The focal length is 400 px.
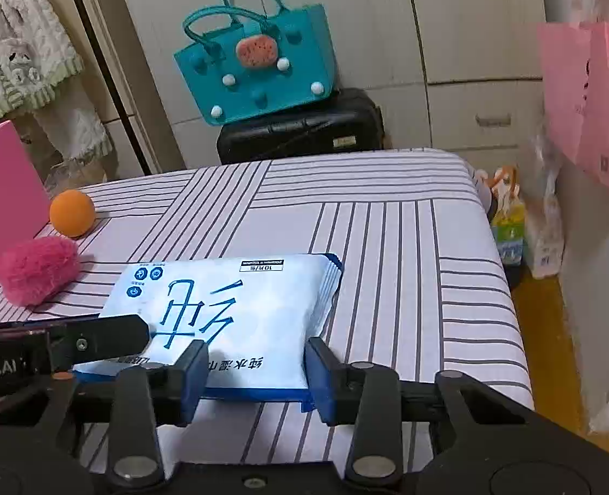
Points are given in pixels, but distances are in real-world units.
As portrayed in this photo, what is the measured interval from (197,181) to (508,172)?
920 mm

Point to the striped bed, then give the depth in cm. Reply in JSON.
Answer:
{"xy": [395, 231], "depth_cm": 23.0}

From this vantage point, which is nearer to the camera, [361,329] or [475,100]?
[361,329]

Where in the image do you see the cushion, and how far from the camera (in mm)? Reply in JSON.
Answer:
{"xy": [38, 270], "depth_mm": 223}

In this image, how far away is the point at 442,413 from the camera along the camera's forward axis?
77 mm

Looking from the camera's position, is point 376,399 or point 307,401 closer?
point 376,399

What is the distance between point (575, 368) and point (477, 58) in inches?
31.23

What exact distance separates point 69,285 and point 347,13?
89.2cm

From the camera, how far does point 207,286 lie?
17.8cm

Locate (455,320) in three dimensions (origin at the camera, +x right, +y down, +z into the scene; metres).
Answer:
(0.068, 0.032, 0.170)

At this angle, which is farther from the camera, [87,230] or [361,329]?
[87,230]

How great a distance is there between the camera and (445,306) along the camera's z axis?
177mm

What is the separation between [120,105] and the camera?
0.83 m

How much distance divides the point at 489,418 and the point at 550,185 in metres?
1.00

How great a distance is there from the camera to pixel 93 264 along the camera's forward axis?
263mm

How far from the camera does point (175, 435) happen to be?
0.14 m

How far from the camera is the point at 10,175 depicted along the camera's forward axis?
299 millimetres

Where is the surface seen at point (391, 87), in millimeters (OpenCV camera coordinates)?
(228, -405, 958)

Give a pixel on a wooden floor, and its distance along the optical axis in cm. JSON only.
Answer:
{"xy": [552, 372], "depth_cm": 81.1}

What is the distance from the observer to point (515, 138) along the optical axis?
984 millimetres
